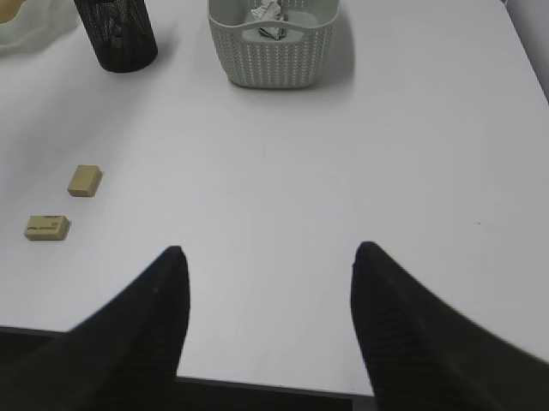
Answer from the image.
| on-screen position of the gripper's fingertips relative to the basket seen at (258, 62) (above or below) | below |
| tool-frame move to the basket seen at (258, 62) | left: 1 cm, then up: 1 cm, then forward: 39 cm |
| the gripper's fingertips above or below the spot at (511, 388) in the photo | above |
